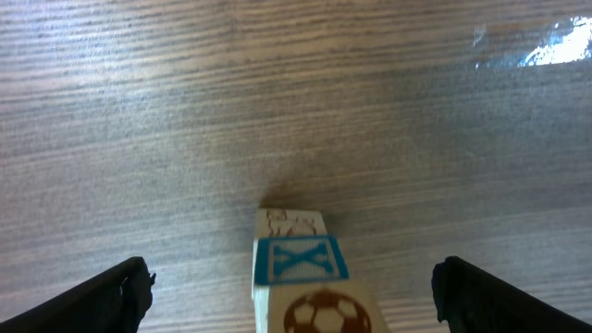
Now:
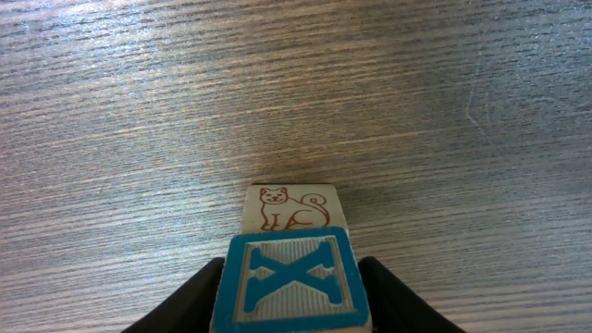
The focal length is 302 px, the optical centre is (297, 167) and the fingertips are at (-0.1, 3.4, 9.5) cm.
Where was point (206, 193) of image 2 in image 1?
[217, 217]
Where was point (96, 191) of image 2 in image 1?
[135, 214]
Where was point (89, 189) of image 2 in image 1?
[129, 213]
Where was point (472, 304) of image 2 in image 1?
[426, 311]
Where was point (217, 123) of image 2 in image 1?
[228, 165]
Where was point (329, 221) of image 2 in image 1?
[316, 233]
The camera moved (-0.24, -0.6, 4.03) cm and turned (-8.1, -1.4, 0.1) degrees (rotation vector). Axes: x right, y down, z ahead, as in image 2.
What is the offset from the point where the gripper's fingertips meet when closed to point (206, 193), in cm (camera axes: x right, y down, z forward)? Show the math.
In image 1: (217, 217)
Lens distortion: small
With the camera's turn undone = (217, 217) rotated by (8.1, 1.4, -0.1) degrees = (226, 174)
Parallax in x = 226 - 206 = 20 px
Pixels from centre = 226 - 297 = -71 px
Depth = (focal length * move right - pixels from centre * move ahead) / parallax = (302 * (-0.24) - (-71) * 4.03) / 20 = (-72.48 - (-286.13)) / 20 = 213.65 / 20 = 10.7 cm
Right of the camera = (x - centre x) * depth / focal length = (206 - 297) * 10.7 / 302 = -3.2 cm
Down from the camera = (y - centre y) * depth / focal length = (193 - 167) * 10.7 / 302 = 0.9 cm
Offset = (right, down, depth) - fingertips = (-3.2, 0.9, 10.7) - (-0.1, 3.4, 9.5) = (-3.1, -2.5, 1.2) cm
Between the fingers? no
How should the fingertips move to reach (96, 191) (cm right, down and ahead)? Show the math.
In image 1: (135, 214)
Lens distortion: small
With the camera's turn undone = (135, 214) rotated by (8.1, 1.4, -0.1) degrees = (146, 171)
Parallax in x = 146 - 96 = 50 px
Pixels from centre = 146 - 297 = -151 px
Depth = (focal length * move right - pixels from centre * move ahead) / parallax = (302 * (-0.24) - (-151) * 4.03) / 50 = (-72.48 - (-608.53)) / 50 = 536.05 / 50 = 10.7 cm
Right of the camera = (x - centre x) * depth / focal length = (96 - 297) * 10.7 / 302 = -7.1 cm
Down from the camera = (y - centre y) * depth / focal length = (191 - 167) * 10.7 / 302 = 0.9 cm
Offset = (right, down, depth) - fingertips = (-7.1, 0.9, 10.7) - (-0.1, 3.4, 9.5) = (-7.0, -2.5, 1.2) cm
Between the fingers? no
